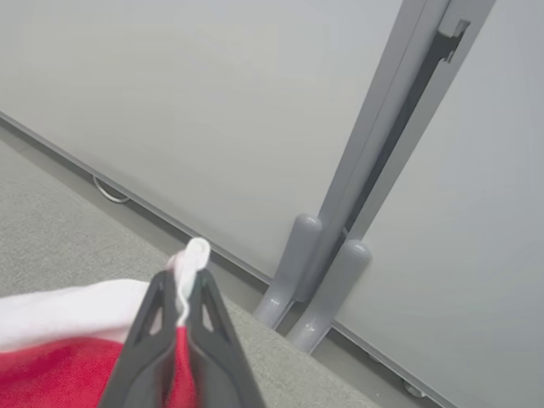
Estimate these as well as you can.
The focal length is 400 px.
depth of the point at (x=320, y=309)
[mm]
Answer:
573 mm.
How much extra depth does the point at (x=288, y=216) have over the point at (x=512, y=206) (mm)?
Answer:
148 mm.
How much distance separates the camera from the grey partition panel located at (x=158, y=83) (mm)?
Answer:
587 mm.
Let me know the depth of the point at (x=216, y=230). [mm]
Answer:
664 mm.
Which is closer: the point at (x=459, y=203), the point at (x=152, y=106)?
Answer:
The point at (x=459, y=203).
How far is the point at (x=456, y=266) from where the picture was taken (mm)?
Answer:
522 mm.
What is the Euclidean distance between the grey partition panel located at (x=158, y=83) and the point at (x=459, y=203) (mm)?
Answer:
415 mm.
